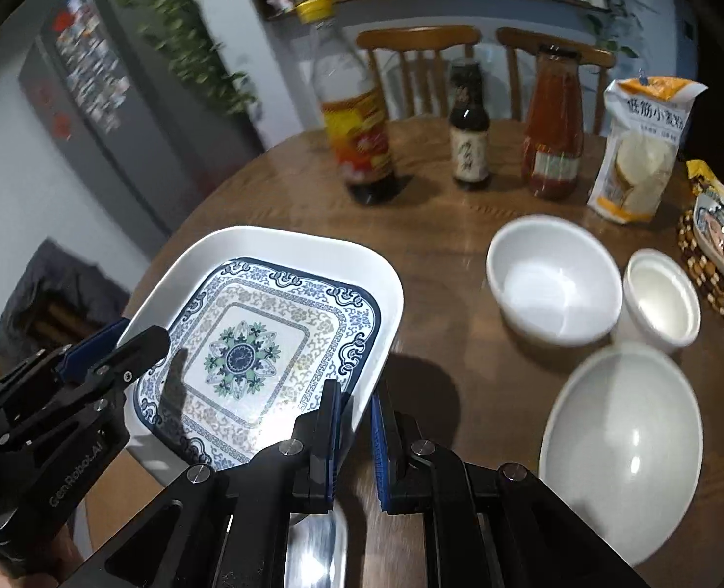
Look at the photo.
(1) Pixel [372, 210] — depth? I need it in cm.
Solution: About 34.7 cm.
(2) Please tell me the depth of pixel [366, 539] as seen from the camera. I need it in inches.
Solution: About 6.2 in.
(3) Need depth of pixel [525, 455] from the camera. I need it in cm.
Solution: About 16.8 cm.
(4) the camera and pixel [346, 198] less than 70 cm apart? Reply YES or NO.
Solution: YES.
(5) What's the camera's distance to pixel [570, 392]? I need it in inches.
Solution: About 5.4 in.
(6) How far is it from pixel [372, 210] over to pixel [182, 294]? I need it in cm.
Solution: About 23.9 cm.
